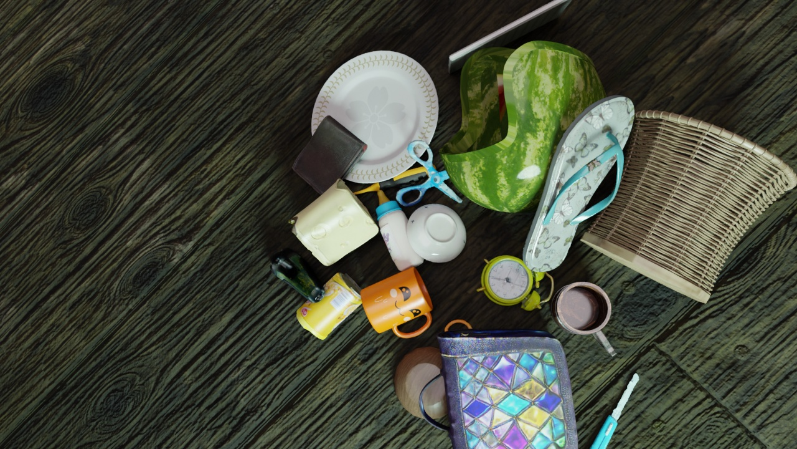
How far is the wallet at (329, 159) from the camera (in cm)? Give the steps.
Opposite edges: (348, 130), (306, 182)
Real size parallel to the image plane ~ 11.9 cm
Size in the image = sqrt((348 - 306)**2 + (182 - 130)**2) = 67 px
Focal length ~ 570 px
Distance = focal length * real size / size in the image = 570 * 11.9 / 67 = 101.2 cm
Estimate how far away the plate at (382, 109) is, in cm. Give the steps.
Opposite edges: (373, 51), (372, 183)
Real size parallel to the image plane ~ 23.5 cm
Size in the image = sqrt((373 - 372)**2 + (183 - 51)**2) = 132 px
Distance = focal length * real size / size in the image = 570 * 23.5 / 132 = 101.5 cm
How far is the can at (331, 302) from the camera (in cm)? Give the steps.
Opposite edges: (304, 329), (354, 281)
Real size parallel to the image plane ~ 11.7 cm
Size in the image = sqrt((354 - 304)**2 + (329 - 281)**2) = 69 px
Distance = focal length * real size / size in the image = 570 * 11.7 / 69 = 96.7 cm
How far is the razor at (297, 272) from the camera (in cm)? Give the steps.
Opposite edges: (275, 254), (321, 299)
Real size parallel to the image plane ~ 10.9 cm
Size in the image = sqrt((321 - 275)**2 + (299 - 254)**2) = 64 px
Distance = focal length * real size / size in the image = 570 * 10.9 / 64 = 97.1 cm
